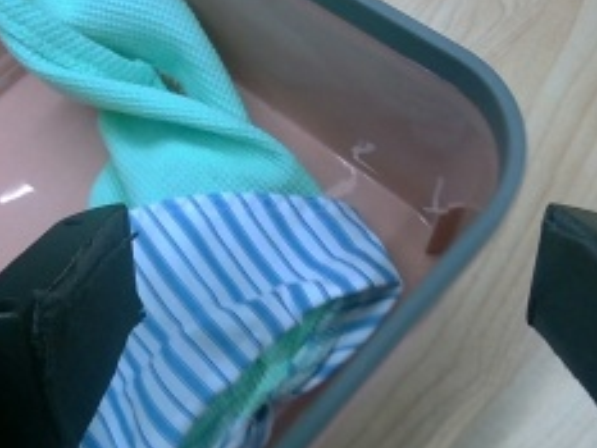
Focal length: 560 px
camera depth of the pink bin at (495, 131): 160 mm.
camera range to pixel (201, 259): 198 mm.
pixel (385, 203) camera depth: 236 mm.
sensor-to-mint green cloth at (137, 80) distance: 231 mm.
